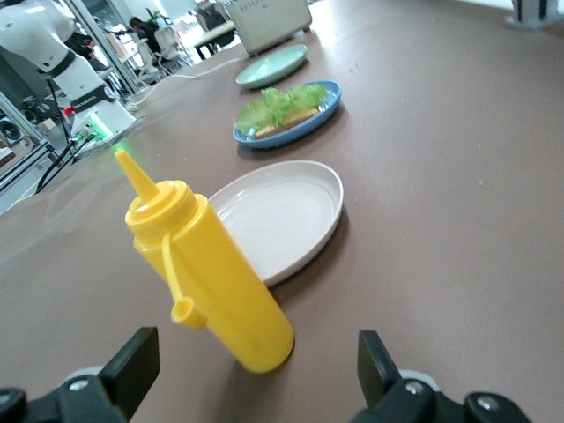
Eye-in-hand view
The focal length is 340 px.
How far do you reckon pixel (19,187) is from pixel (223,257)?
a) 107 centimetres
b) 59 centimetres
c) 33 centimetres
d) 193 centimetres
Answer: d
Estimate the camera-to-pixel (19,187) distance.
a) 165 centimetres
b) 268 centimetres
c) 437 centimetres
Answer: a
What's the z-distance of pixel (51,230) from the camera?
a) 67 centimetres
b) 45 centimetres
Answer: a
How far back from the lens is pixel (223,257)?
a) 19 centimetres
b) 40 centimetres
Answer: a
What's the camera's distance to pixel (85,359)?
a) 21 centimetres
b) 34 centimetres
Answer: b
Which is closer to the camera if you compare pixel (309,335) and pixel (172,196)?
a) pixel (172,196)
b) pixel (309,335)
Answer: a
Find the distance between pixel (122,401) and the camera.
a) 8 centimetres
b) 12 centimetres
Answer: b
